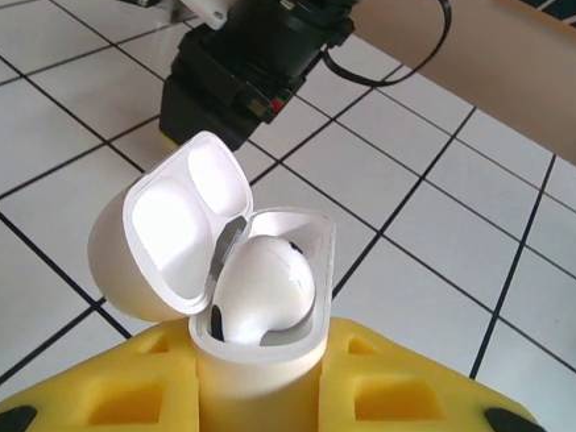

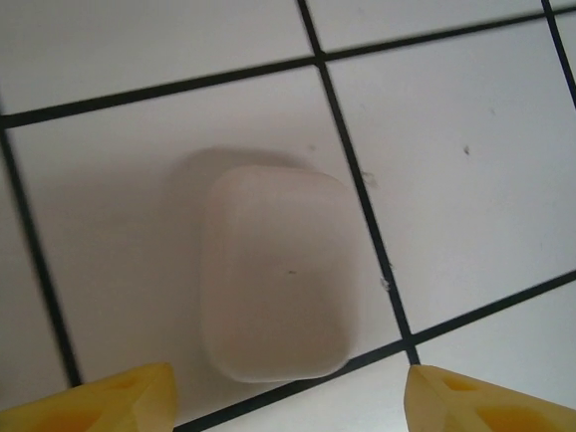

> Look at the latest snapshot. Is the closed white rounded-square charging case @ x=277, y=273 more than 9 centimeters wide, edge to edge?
no
